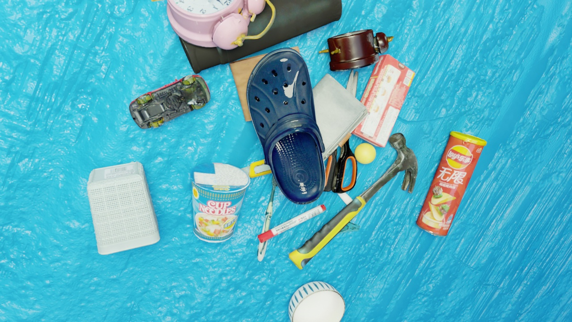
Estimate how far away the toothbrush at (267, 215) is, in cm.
77.0
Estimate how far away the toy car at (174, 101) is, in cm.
62.2
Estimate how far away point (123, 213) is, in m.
0.59
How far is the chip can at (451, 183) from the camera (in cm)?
86.2
